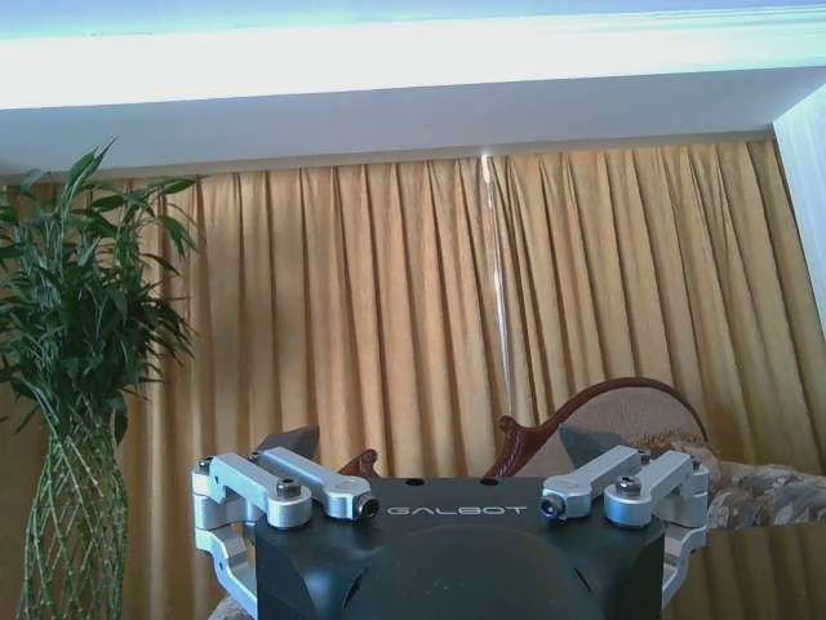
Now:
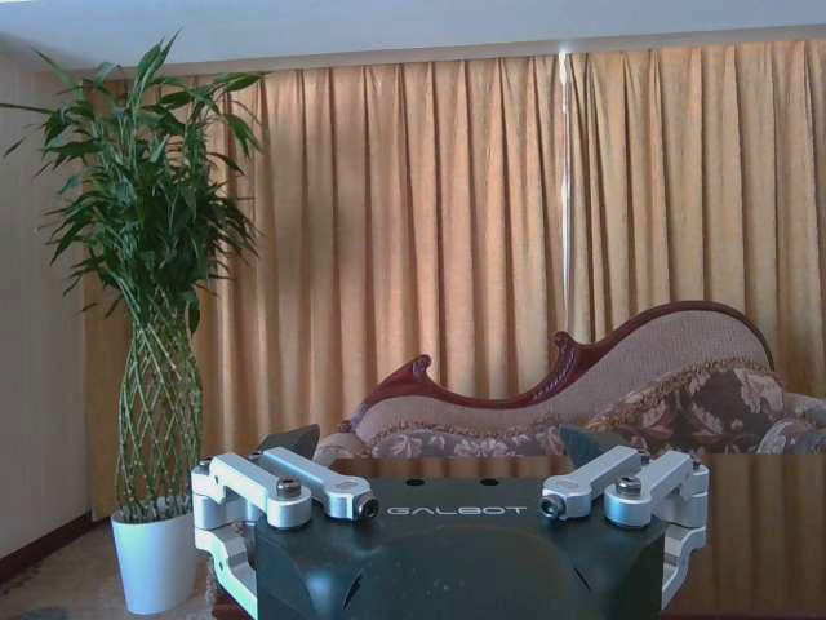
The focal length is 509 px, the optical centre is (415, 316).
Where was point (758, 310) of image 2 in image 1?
[684, 384]
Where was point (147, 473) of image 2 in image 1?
[56, 613]
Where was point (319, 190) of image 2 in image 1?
[257, 287]
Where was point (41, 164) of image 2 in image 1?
out of view
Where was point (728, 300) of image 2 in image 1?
[657, 375]
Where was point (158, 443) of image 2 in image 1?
[71, 575]
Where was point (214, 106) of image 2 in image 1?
[149, 209]
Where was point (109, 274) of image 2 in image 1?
[24, 384]
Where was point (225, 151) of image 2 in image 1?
[159, 252]
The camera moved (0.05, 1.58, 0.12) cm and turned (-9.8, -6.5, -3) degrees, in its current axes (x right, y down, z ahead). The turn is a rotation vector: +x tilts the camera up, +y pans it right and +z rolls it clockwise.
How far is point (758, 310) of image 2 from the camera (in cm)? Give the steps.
Match in image 1: (684, 384)
Lens distortion: small
Without the rotation = (684, 384) rotated by (9.8, 6.5, 3) degrees = (757, 315)
Shift in y = 315 - 310 = 5 px, too small to triangulate
Estimated depth: about 249.6 cm
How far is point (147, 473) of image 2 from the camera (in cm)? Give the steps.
Match in image 1: (56, 613)
Lens distortion: small
Without the rotation = (56, 613) rotated by (9.8, 6.5, 3) degrees = (148, 476)
Shift in y = 476 - 473 = 3 px, too small to triangulate
Estimated depth: about 190.9 cm
